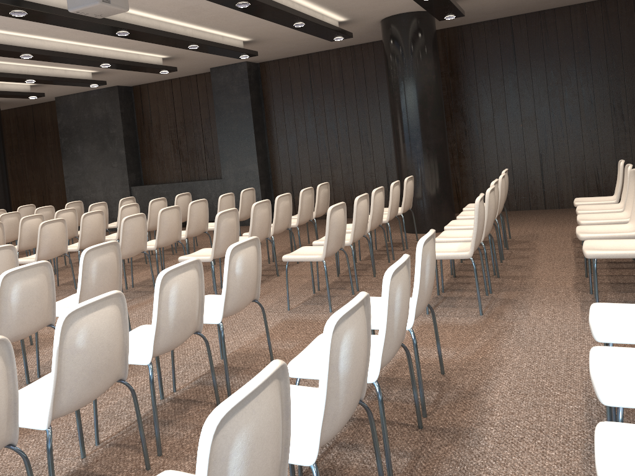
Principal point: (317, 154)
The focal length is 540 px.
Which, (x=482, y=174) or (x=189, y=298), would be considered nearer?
(x=189, y=298)

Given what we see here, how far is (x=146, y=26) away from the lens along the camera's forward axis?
645 cm

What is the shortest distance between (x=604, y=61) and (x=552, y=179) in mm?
1961

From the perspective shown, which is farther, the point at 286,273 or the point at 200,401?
the point at 286,273

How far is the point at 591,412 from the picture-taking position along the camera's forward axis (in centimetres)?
264

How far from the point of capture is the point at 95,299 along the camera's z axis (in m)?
2.26

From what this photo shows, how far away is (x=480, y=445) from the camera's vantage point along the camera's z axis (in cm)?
246

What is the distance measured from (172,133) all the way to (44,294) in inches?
333

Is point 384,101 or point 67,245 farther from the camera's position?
point 384,101

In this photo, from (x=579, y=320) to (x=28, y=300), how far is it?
3.67 metres

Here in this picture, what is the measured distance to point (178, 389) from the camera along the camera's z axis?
3.41 metres

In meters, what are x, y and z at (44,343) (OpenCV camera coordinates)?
(-2.32, 1.61, 4.63)

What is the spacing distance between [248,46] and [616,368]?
768cm

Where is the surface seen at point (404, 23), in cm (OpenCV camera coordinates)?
(123, -184, 769)

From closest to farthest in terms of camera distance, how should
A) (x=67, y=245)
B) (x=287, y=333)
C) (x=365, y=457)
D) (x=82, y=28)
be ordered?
(x=365, y=457) < (x=287, y=333) < (x=82, y=28) < (x=67, y=245)

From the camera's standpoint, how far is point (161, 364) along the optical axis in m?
3.87

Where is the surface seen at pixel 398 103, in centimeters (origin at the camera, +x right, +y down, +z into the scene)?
(117, -73, 784)

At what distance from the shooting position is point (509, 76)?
882 centimetres

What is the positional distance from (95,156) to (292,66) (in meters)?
5.08

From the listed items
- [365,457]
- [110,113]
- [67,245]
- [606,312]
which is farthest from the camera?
[110,113]

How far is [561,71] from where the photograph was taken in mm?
8507

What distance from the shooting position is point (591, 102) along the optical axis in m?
8.36

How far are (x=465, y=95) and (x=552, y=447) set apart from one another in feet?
23.8
